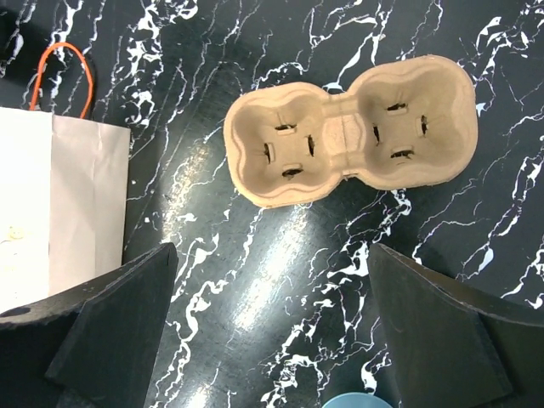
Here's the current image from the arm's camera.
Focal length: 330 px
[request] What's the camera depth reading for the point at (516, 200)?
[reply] 0.341 meters
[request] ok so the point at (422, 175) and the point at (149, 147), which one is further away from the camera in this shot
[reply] the point at (149, 147)
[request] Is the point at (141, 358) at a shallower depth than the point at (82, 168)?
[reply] yes
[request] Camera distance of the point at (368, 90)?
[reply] 0.292 meters
